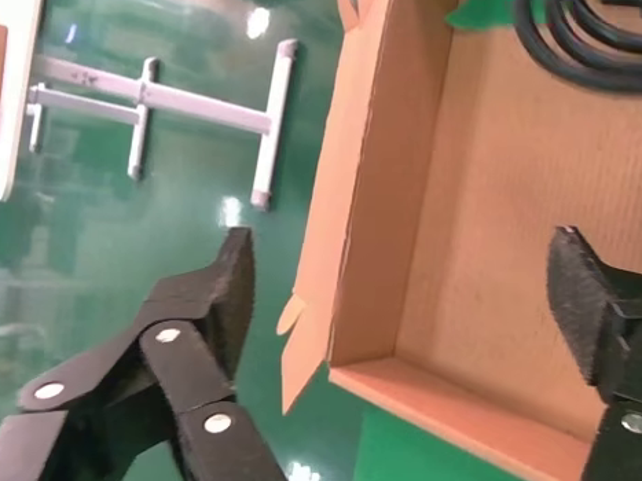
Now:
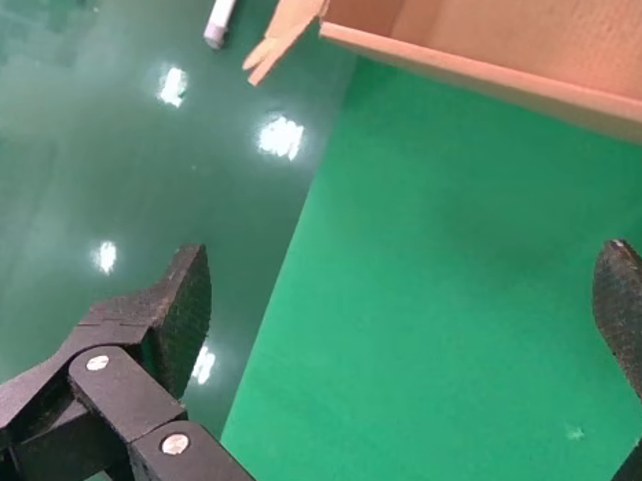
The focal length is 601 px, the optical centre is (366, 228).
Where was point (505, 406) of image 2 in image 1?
out of view
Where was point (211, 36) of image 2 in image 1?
[257, 201]
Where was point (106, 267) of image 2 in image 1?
hidden
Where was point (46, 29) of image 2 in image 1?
[114, 197]
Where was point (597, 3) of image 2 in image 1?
hidden
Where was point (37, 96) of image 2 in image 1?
[113, 267]
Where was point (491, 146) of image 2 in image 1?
hidden
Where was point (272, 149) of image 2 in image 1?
hidden
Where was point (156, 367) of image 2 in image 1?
on the gripper
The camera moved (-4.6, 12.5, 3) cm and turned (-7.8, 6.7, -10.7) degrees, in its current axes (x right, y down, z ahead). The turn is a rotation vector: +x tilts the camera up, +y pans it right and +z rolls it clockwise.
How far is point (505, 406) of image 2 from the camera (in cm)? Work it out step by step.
Match in image 1: out of view, so can't triangulate
Depth: about 27.7 cm
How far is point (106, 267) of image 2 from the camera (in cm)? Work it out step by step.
Match in image 1: hidden, so can't triangulate
Depth: about 200.6 cm
